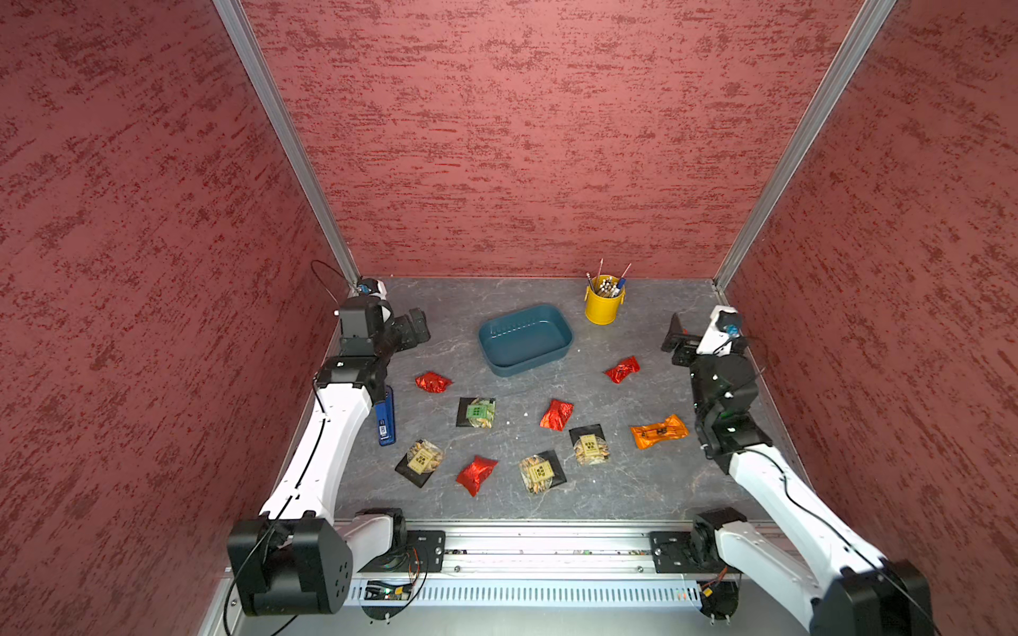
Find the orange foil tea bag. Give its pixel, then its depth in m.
(643, 436), 0.883 m
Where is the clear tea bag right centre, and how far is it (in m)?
(590, 447), 0.889 m
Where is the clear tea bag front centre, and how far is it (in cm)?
(537, 474), 85.1 cm
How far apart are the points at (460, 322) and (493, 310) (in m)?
0.11
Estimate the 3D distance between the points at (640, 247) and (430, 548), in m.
0.97
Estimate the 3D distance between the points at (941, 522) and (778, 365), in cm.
44.0
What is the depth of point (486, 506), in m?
0.81
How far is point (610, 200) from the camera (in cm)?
104.8
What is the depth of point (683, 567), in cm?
73.6
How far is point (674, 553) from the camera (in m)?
0.75
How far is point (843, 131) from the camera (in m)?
0.81
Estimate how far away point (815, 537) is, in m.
0.45
